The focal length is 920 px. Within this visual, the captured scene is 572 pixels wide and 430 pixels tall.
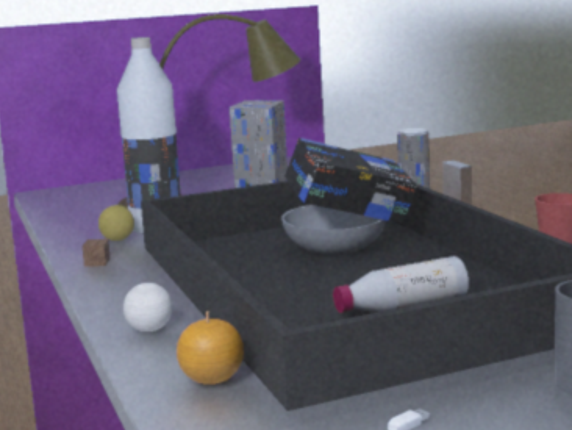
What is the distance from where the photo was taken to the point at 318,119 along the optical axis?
2050 mm

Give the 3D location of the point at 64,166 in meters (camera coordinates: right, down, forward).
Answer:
(-0.449, -0.099, 1.862)

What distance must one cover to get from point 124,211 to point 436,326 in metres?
0.675

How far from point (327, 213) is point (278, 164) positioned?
145mm

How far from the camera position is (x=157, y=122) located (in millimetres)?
1453

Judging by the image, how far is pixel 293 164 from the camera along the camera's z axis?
4.256 ft

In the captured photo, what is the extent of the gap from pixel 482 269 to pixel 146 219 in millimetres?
497

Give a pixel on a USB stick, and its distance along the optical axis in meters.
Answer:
(407,421), 0.817 meters

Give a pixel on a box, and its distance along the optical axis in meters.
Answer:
(258, 143), 1.476 meters

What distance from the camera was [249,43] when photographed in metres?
1.616

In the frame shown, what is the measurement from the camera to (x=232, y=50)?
193.9 cm

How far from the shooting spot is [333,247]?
4.193 ft

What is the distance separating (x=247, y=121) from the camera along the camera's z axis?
4.831 ft

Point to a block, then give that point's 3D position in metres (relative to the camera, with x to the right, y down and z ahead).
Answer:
(96, 252), at (-0.275, 0.054, 1.332)

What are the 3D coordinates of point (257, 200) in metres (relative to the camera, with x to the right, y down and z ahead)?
(-0.046, -0.022, 1.450)

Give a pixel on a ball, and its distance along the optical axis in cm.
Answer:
[116,222], 142.8 cm

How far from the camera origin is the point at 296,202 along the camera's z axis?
1475mm

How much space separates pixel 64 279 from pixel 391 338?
1.872 ft
